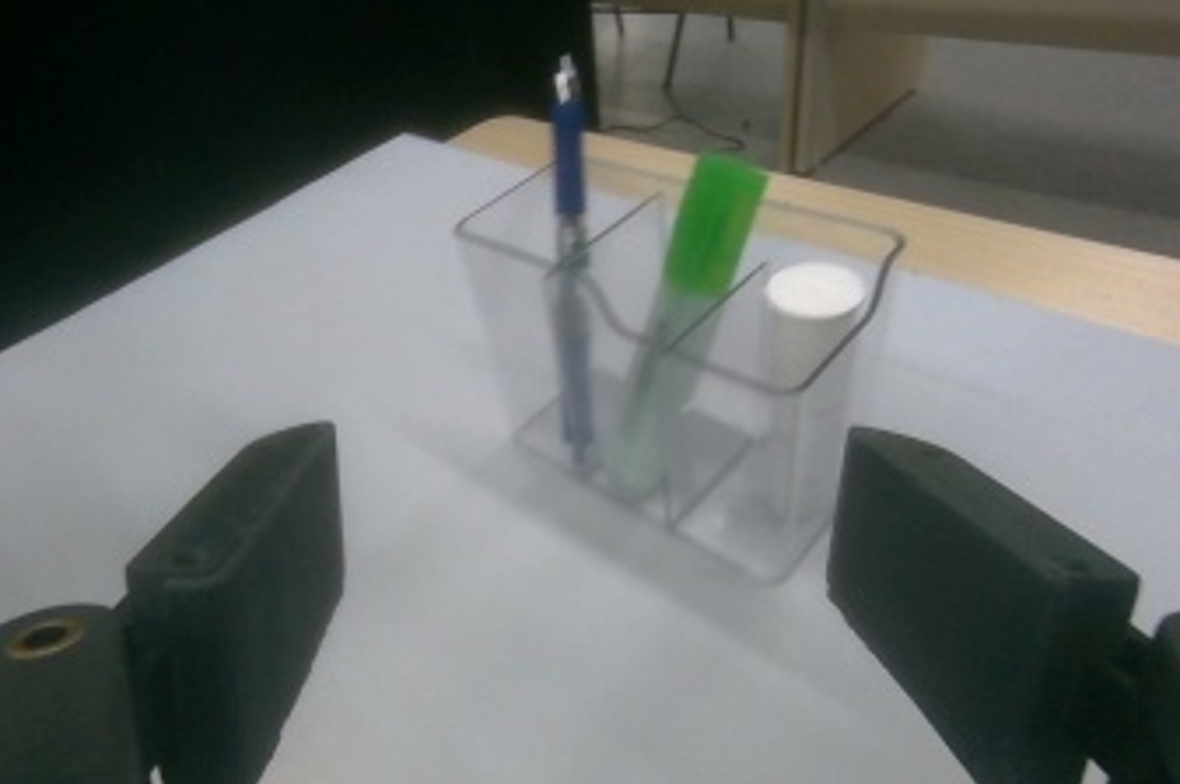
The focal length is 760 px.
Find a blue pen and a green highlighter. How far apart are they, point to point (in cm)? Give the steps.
Blue pen: at (572, 323), depth ~ 24.0 cm
Green highlighter: at (726, 183), depth ~ 22.8 cm
Offset in the image plane ~ 6.1 cm
Depth offset = 24.0 - 22.8 = 1.2 cm
Straight-line distance = sqrt(offset in the image plane**2 + depth offset**2) = sqrt(6.1**2 + 1.2**2) = 6.2 cm
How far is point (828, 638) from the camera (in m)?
0.24
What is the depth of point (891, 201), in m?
0.45
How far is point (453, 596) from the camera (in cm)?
27.1
